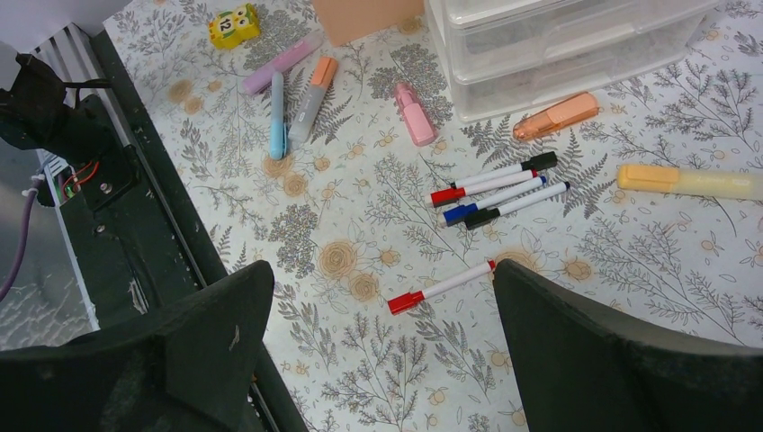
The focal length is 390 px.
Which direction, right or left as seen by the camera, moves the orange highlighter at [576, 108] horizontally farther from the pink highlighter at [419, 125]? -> right
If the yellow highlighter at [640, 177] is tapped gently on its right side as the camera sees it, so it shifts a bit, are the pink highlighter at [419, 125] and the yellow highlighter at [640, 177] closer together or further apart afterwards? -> closer together
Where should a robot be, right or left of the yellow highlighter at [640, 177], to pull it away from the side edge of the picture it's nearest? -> left
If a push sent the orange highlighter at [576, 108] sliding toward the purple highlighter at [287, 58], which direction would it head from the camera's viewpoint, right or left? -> left
